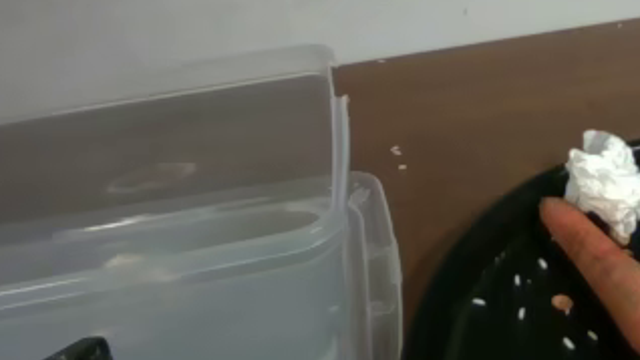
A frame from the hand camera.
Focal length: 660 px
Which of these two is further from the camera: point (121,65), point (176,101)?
Point (121,65).
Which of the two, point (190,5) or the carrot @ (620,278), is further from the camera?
Point (190,5).
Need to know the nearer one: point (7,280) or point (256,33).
Point (7,280).
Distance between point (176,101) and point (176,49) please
9.4 inches.
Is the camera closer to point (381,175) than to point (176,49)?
Yes.
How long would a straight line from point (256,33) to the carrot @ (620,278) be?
16.6 inches.
